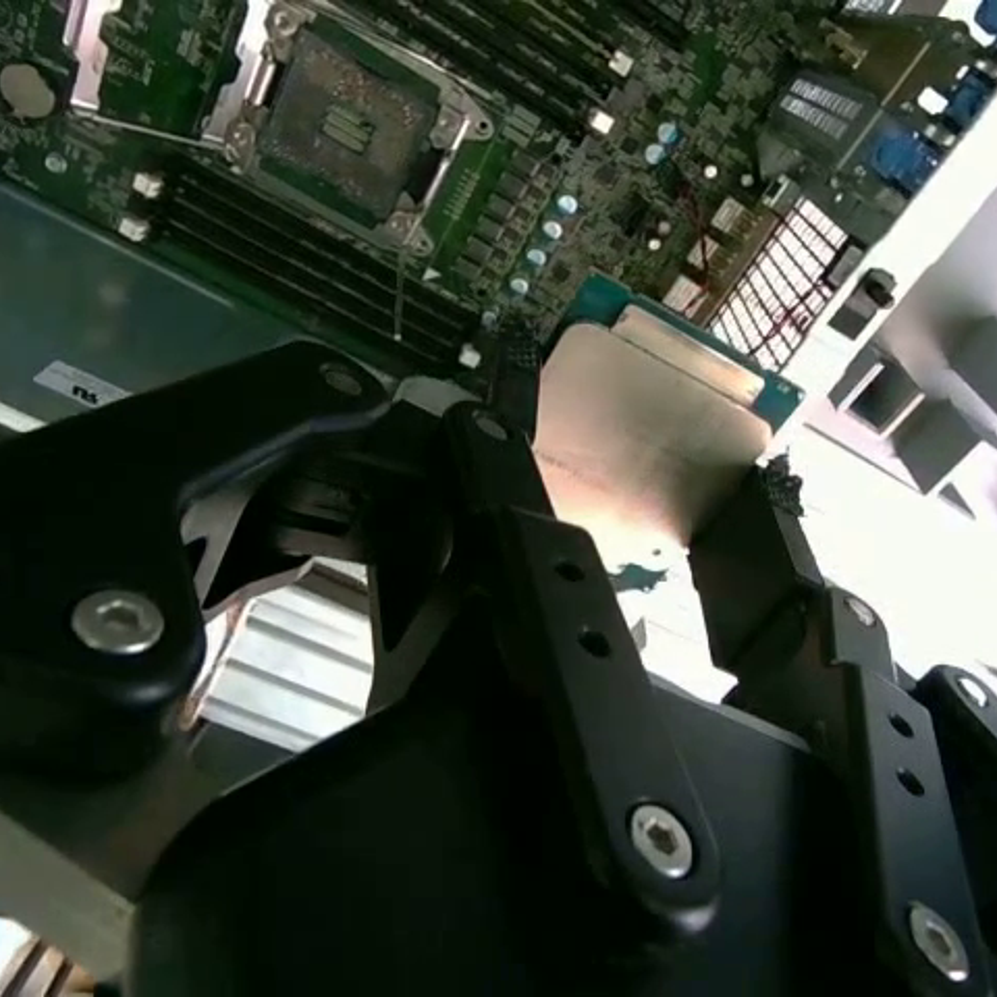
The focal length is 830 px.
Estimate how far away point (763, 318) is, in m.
0.284
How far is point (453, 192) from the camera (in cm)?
34.7
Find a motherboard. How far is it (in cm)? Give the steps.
Position in the image: (397, 175)
Edge pixels: (21, 186), (761, 186)
Apparent size = 761 − 21 = 740 px
True size ≈ 31.1 cm
Depth = focal length × true size ÷ apparent size = 830 × 31.1 ÷ 740 = 34.9 cm
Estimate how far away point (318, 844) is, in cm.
5.9
